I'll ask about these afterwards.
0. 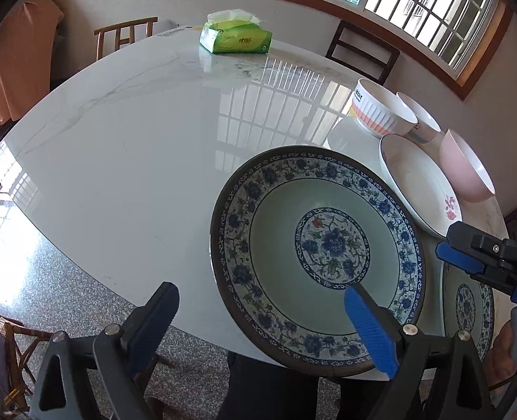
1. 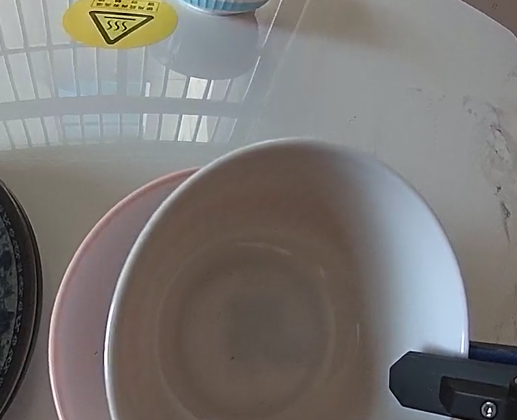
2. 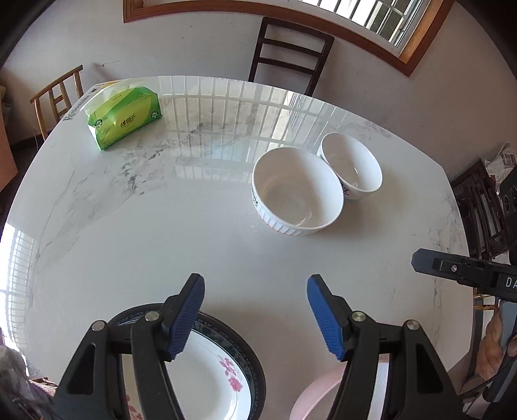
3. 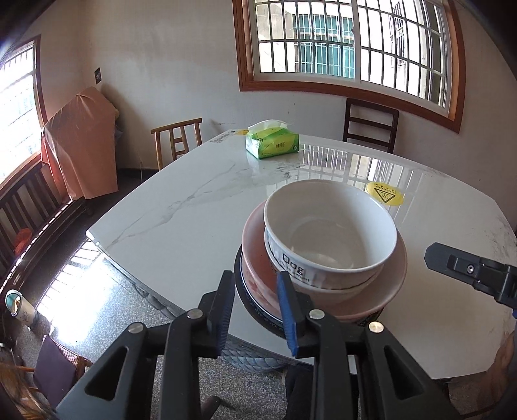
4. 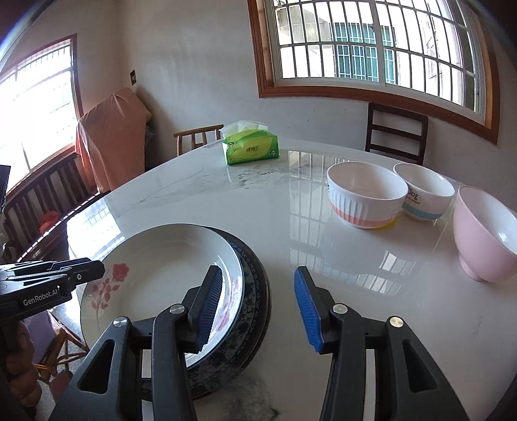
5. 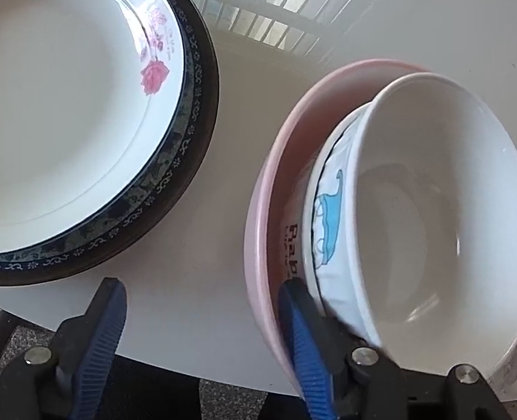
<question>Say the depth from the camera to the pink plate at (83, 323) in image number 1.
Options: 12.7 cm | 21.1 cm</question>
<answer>12.7 cm</answer>
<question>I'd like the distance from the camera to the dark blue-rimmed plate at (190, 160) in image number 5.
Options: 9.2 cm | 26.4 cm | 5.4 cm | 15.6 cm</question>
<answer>15.6 cm</answer>
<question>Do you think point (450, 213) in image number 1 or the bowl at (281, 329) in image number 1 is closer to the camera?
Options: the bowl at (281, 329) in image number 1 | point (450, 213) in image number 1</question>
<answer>the bowl at (281, 329) in image number 1</answer>
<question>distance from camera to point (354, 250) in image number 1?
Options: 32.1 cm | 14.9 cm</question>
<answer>14.9 cm</answer>
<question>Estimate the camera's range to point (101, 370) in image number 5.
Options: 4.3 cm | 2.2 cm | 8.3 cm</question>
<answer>8.3 cm</answer>
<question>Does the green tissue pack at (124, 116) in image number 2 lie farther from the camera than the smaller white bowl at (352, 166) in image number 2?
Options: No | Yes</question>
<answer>No</answer>
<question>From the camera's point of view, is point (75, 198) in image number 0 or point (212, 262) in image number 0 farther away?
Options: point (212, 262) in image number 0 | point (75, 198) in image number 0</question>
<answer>point (75, 198) in image number 0</answer>
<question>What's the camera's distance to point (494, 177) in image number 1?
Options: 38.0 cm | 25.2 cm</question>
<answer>38.0 cm</answer>
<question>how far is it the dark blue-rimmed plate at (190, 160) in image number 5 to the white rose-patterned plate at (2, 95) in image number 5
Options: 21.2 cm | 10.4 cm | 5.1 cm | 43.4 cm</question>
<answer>10.4 cm</answer>
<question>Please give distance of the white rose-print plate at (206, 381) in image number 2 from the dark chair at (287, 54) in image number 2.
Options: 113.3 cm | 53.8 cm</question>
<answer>113.3 cm</answer>
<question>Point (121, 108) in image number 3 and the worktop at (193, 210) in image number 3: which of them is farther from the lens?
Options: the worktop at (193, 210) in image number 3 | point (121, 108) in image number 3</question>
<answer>point (121, 108) in image number 3</answer>
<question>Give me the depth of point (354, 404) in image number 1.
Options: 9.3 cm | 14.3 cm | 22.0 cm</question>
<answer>14.3 cm</answer>
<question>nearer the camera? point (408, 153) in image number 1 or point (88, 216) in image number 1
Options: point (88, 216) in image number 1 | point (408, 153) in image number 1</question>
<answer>point (88, 216) in image number 1</answer>
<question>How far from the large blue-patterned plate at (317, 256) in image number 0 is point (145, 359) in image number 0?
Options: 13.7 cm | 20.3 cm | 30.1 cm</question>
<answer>13.7 cm</answer>
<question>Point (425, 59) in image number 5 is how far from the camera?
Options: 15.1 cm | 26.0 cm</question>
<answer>26.0 cm</answer>
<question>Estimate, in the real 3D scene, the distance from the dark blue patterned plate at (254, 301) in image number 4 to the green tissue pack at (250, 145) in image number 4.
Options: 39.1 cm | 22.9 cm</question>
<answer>39.1 cm</answer>
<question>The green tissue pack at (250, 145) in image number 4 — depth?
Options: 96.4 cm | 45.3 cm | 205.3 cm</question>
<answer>45.3 cm</answer>
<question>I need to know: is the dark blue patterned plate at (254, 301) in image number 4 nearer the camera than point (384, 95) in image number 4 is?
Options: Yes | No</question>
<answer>Yes</answer>
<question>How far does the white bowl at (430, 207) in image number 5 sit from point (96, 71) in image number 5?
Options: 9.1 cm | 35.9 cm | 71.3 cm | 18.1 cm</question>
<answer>18.1 cm</answer>
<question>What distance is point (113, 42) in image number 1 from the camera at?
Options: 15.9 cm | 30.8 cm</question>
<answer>30.8 cm</answer>
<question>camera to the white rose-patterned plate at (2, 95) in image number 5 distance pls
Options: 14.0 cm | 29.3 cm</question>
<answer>14.0 cm</answer>
